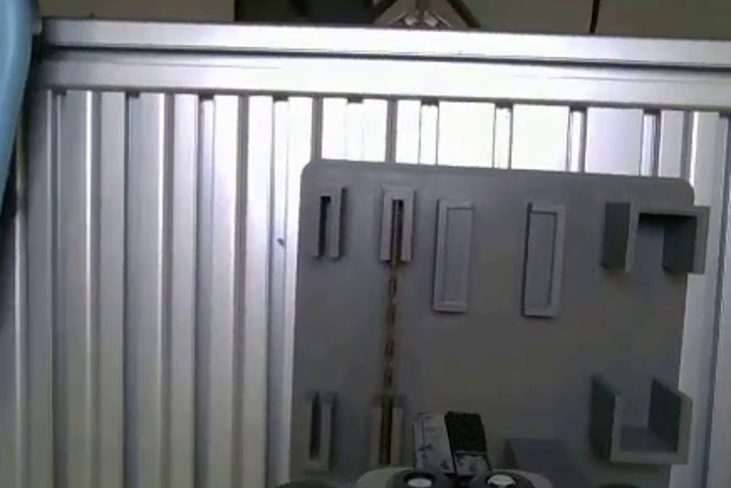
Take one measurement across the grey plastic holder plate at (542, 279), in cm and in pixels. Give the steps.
Real span ≈ 20.5 cm
Edge pixels: (297, 318), (680, 335)
Span in the image = sqrt((680 - 297)^2 + (335 - 318)^2) = 383 px
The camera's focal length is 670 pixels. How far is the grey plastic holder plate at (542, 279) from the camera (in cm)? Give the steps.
Distance from the camera = focal length * real span / span in the image = 670 * 20.5 / 383 = 35.9 cm
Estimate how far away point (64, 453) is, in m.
0.369
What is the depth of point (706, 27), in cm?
111.0
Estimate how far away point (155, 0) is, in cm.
112.7
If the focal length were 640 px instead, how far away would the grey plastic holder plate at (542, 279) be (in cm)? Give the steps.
Distance from the camera = focal length * real span / span in the image = 640 * 20.5 / 383 = 34.3 cm
